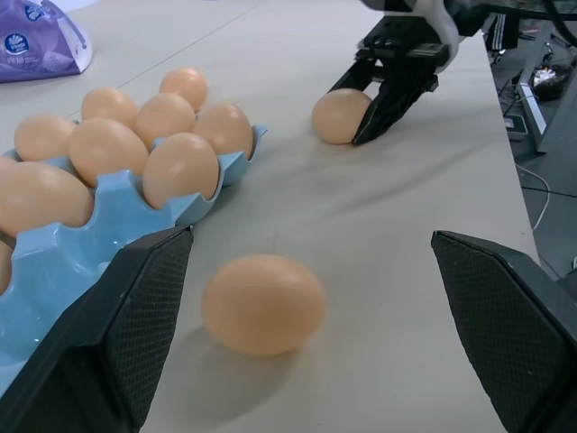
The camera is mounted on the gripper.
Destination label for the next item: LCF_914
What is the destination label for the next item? The destination label for the next item is LCF_914.
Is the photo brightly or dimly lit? Brightly lit, with soft shadows
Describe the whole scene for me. A light-coloured tabletop holds a blue tray of brown eggs on the left, with another egg lying on the surface between two dark gripper fingers in the foreground. Further back, a second black gripper is at another egg. A purple package sits at the top left, and cables and equipment can be seen on the floor at the right.
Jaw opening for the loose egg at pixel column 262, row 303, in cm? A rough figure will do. Around 5 centimetres, I'd say.
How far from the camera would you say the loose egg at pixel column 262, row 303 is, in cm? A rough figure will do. The depth is 14 centimetres.
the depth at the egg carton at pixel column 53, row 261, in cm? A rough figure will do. Around 15 centimetres.
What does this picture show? It shows robot grippers working around brown eggs and a blue egg tray on a pale table.
